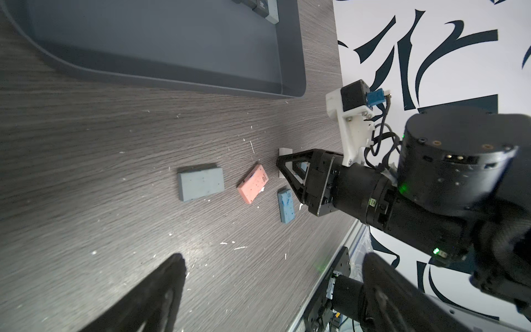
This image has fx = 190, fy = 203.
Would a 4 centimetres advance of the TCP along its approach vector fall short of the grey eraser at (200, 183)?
yes
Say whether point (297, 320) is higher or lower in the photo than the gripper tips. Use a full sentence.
Point (297, 320) is lower in the photo.
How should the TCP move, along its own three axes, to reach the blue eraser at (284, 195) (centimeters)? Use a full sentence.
Using the gripper's own axes, the move from the fingertips to the blue eraser at (284, 195) is 2.3 centimetres to the right, 8.8 centimetres down and 17.1 centimetres forward.
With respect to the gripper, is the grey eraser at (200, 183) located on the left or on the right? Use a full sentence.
The lateral correction needed for the grey eraser at (200, 183) is to the left.
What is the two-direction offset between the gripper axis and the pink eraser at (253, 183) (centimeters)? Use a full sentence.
The sideways and vertical offset from the gripper's axis to the pink eraser at (253, 183) is 2.1 centimetres to the left and 4.5 centimetres down.
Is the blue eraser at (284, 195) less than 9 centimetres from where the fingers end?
no
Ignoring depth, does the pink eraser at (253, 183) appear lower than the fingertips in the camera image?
No.
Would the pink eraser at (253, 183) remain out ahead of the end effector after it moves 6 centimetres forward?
yes
